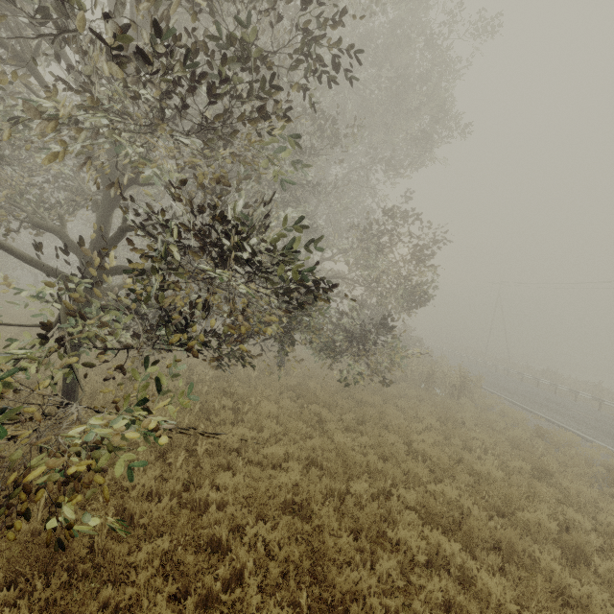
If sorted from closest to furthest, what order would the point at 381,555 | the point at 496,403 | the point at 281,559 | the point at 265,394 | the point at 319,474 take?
the point at 281,559 → the point at 381,555 → the point at 319,474 → the point at 265,394 → the point at 496,403

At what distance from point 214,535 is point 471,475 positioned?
6972mm

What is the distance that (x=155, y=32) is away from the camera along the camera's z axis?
2320 mm

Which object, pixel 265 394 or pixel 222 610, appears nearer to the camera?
pixel 222 610

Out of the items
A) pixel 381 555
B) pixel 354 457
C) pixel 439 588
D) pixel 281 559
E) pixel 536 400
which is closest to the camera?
pixel 281 559

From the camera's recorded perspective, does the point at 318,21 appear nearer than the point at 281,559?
Yes

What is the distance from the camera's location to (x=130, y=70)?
6.95 metres

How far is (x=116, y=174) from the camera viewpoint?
7242 mm

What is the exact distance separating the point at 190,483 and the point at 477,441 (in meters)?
9.12

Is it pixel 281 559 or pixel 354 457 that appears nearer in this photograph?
pixel 281 559

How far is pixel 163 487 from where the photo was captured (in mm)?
5457

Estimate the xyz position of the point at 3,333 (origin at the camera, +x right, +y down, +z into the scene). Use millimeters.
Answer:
(-12788, 1111, 12930)

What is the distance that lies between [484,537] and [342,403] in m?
6.30

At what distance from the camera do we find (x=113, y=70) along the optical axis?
2.33 metres

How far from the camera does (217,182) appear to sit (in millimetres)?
3504

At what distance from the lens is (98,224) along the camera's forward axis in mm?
7078

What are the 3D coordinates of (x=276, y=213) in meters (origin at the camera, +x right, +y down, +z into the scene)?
(-0.79, -2.46, 8.06)

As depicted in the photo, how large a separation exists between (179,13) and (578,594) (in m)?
14.3

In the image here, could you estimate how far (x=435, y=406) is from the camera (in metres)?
14.5

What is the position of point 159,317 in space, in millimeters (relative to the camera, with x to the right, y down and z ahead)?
(-2192, 150, 4570)

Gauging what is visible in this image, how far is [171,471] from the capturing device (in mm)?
6129

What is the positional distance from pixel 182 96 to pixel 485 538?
830 cm

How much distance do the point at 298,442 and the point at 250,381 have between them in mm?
5505
